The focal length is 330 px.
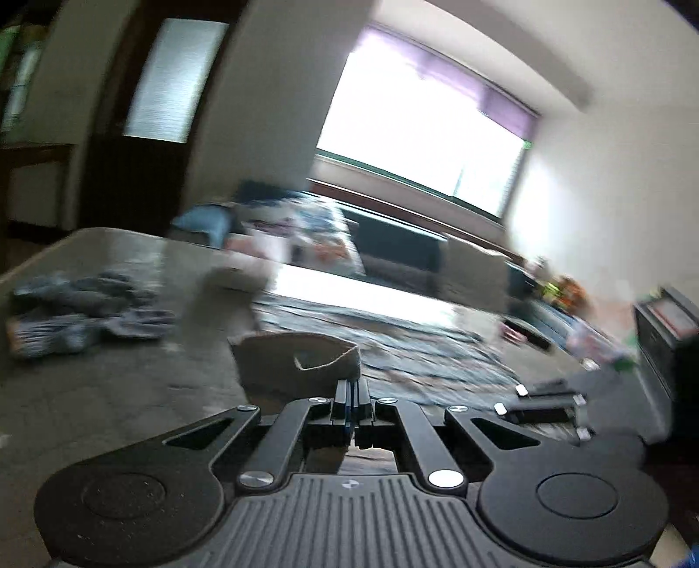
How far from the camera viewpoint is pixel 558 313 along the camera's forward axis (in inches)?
84.48

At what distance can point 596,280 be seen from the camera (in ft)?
6.551

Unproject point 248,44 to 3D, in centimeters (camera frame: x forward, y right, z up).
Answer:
(148.2, -64.6, 166.5)

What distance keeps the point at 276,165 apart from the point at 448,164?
1789 mm

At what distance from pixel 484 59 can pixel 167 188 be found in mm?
2873

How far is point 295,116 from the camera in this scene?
179.1 cm

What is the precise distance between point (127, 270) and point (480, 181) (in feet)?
10.864

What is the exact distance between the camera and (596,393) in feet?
0.591

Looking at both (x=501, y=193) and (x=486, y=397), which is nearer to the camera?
(x=486, y=397)

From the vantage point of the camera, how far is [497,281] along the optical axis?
2.248 metres

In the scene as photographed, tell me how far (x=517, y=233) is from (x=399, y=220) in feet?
4.808

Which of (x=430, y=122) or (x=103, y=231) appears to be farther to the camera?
(x=430, y=122)

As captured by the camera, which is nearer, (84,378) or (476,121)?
(84,378)

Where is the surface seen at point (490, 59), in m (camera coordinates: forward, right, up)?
(2.084, 1.255, 2.233)

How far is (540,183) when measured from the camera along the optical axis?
2.658 meters

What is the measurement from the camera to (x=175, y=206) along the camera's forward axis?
1919 mm

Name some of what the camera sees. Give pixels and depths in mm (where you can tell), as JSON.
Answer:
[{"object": "sofa", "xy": [406, 245], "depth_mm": 2156}, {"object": "black box", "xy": [669, 341]}, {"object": "table", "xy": [109, 393], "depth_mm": 217}, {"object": "crumpled dark blue-grey garment", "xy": [83, 306], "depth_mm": 263}]

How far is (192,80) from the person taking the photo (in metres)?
1.758
